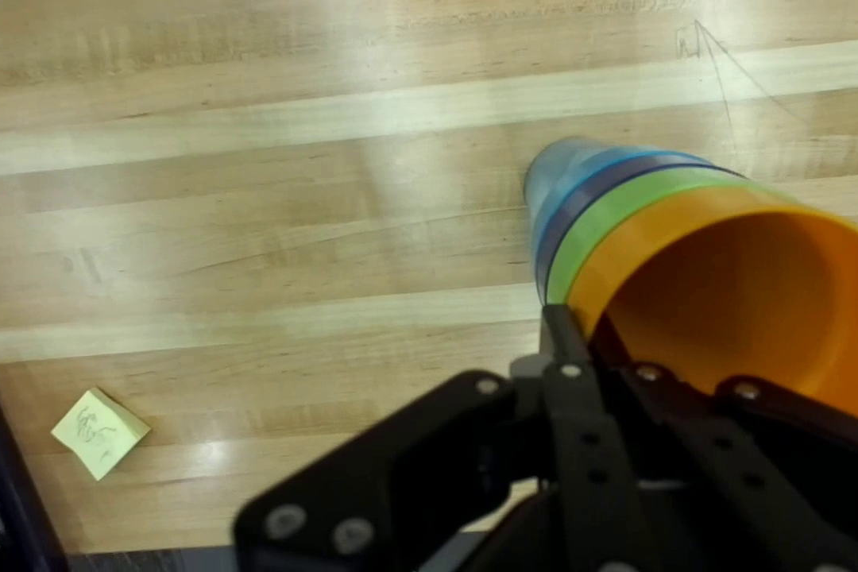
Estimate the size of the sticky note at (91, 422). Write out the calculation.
Physical span ≈ 5.0 cm
Edge pixels: (74, 405), (124, 455)
Span in the image = √((124 - 74)² + (455 - 405)²) = 71 px
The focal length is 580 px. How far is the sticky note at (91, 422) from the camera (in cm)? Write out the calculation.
Distance from the camera = focal length · physical span / span in the image = 580 · 5.0 / 71 = 40.8 cm
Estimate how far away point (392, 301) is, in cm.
40.1
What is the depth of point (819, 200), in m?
0.371
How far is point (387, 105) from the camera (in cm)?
35.9
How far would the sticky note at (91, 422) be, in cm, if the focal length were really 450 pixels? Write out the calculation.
Distance from the camera = focal length · physical span / span in the image = 450 · 5.0 / 71 = 31.7 cm
